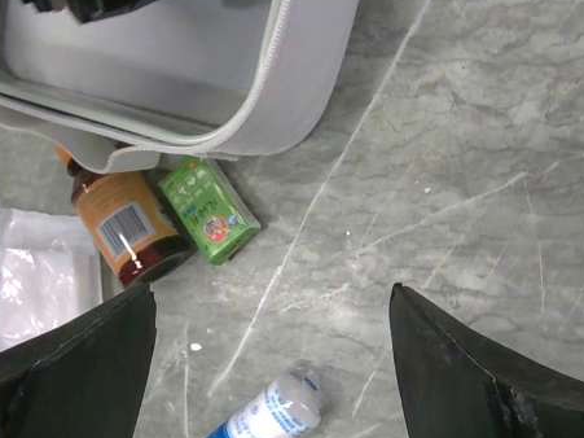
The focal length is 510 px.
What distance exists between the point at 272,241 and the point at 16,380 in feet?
0.73

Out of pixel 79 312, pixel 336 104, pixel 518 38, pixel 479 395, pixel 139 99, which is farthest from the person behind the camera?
pixel 79 312

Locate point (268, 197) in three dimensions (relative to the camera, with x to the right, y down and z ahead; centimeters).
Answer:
(-1.4, -1.2, 29.5)

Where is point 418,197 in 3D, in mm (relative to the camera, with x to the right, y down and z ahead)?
(66, -11, 264)

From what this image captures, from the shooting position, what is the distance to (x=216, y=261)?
0.29 meters

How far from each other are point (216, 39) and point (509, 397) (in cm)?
27.2

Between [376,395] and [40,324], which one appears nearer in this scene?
[376,395]

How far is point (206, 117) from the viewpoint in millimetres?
296

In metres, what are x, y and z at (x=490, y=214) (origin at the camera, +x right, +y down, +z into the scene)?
(0.098, -0.002, 0.252)

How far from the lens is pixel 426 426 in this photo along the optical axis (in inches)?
4.23

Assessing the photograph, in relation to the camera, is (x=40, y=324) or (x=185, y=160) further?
(x=40, y=324)

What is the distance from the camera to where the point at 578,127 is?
0.24 m

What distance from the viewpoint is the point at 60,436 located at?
87 mm

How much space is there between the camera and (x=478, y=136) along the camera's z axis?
9.93 inches

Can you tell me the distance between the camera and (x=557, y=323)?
0.803ft

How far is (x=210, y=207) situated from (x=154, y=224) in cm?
3.3

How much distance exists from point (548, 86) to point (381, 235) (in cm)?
10.7

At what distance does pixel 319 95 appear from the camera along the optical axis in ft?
0.84

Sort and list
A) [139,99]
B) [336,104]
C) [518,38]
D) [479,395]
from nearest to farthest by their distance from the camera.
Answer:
[479,395] < [518,38] < [336,104] < [139,99]

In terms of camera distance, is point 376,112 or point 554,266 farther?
point 376,112

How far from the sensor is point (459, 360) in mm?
89

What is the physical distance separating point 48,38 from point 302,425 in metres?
0.29

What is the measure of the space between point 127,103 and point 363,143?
0.491 feet
